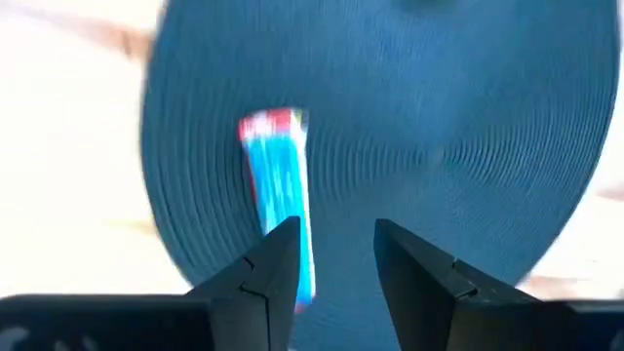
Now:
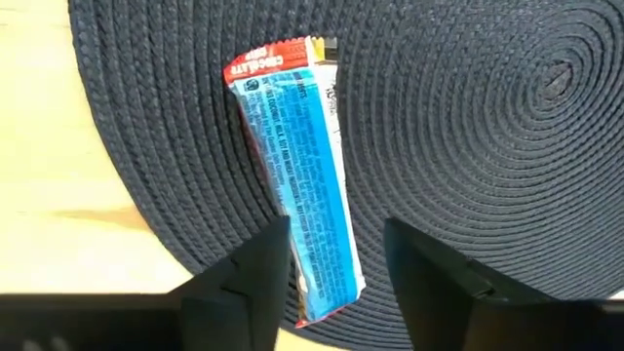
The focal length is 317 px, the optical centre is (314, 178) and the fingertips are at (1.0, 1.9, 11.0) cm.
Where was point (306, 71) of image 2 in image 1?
[289, 131]
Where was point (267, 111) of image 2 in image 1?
[264, 151]
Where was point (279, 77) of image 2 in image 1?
[273, 134]
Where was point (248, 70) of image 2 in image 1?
[254, 127]
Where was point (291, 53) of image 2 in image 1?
[281, 121]
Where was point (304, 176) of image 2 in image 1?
[283, 199]
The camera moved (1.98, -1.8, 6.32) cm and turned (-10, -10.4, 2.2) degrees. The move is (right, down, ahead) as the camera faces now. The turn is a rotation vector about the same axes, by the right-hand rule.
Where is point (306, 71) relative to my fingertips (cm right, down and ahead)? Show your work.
Same point in image 1: (289, 131)
Lens distortion: small
Without the rotation = (289, 131) rotated by (10, 10.4, -2.2) degrees = (344, 72)
Disparity in x = 344 − 306 = 38 px
Pixels from centre = 344 − 314 = 30 px
Depth = (focal length × move right − pixels from centre × move ahead) / disparity = (317 × 1.98 − 30 × 6.32) / 38 = (627.66 − 189.6) / 38 = 438.06 / 38 = 11.5 cm
Right of the camera = (x − centre x) × depth / focal length = (306 − 314) × 11.5 / 317 = -0.3 cm
Down from the camera = (y − centre y) × depth / focal length = (71 − 178) × 11.5 / 317 = -3.9 cm
From the fingertips = (right, down, depth) − fingertips = (-0.3, -3.9, 11.5) − (1.0, 1.9, 11.0) = (-1.3, -5.8, 0.5) cm
If I closed now, would that point be between the fingertips? no
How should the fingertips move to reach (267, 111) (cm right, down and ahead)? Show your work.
Same point in image 1: (264, 151)
Lens distortion: small
Without the rotation = (264, 151) rotated by (10, 10.4, -2.2) degrees = (319, 95)
Disparity in x = 319 − 267 = 52 px
Pixels from centre = 319 − 314 = 5 px
Depth = (focal length × move right − pixels from centre × move ahead) / disparity = (317 × 1.98 − 5 × 6.32) / 52 = (627.66 − 31.6) / 52 = 596.06 / 52 = 11.5 cm
Right of the camera = (x − centre x) × depth / focal length = (267 − 314) × 11.5 / 317 = -1.7 cm
Down from the camera = (y − centre y) × depth / focal length = (111 − 178) × 11.5 / 317 = -2.4 cm
From the fingertips = (right, down, depth) − fingertips = (-1.7, -2.4, 11.5) − (1.0, 1.9, 11.0) = (-2.7, -4.3, 0.5) cm
If I closed now, would that point be between the fingertips? no
